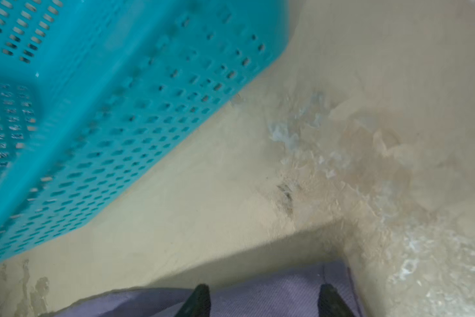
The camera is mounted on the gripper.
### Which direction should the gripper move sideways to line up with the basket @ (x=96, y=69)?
left

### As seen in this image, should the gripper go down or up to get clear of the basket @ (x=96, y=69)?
down

